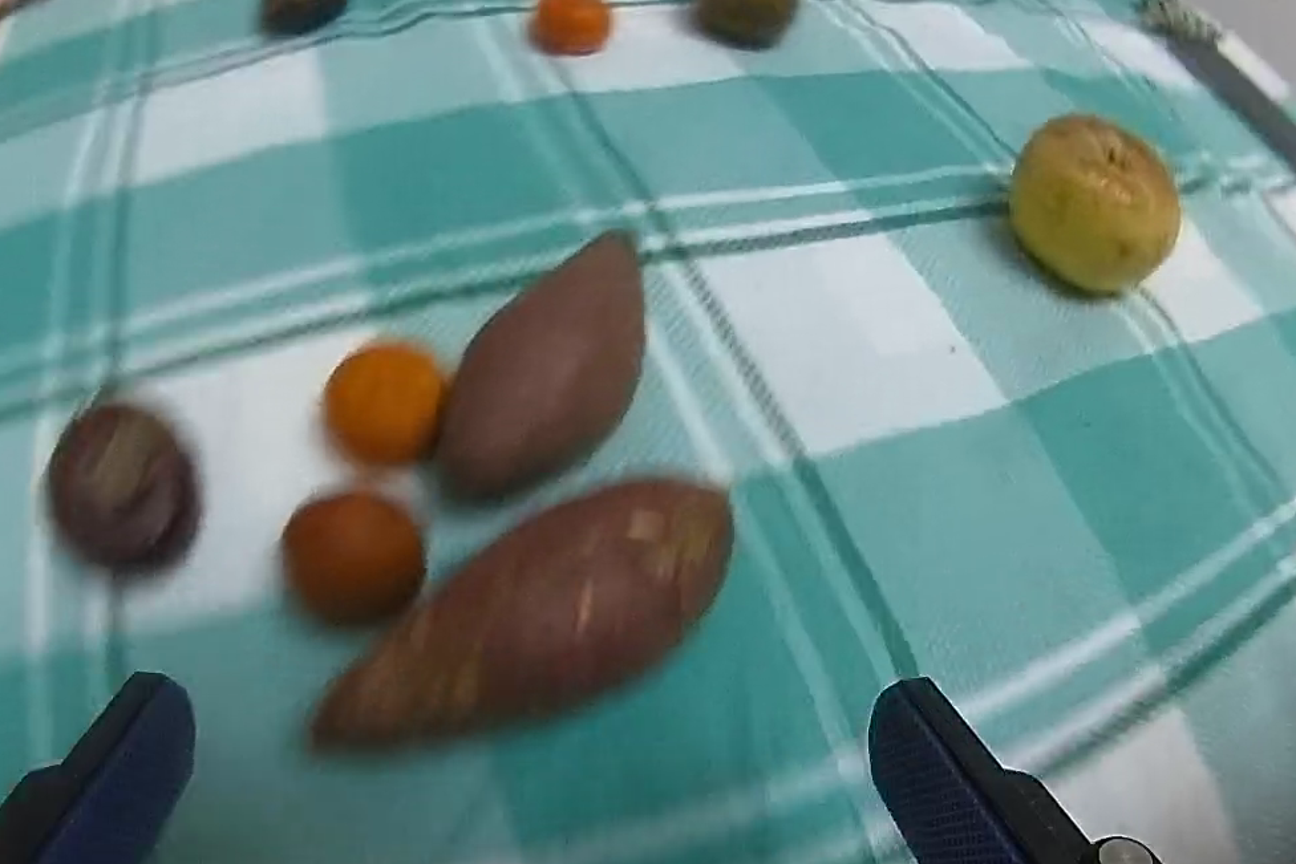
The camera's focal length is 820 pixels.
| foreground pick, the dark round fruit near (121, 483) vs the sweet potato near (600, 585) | The sweet potato |
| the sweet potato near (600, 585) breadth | 3.3 cm |
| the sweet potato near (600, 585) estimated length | 8.8 cm |
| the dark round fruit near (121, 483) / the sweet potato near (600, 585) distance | 11.1 cm |
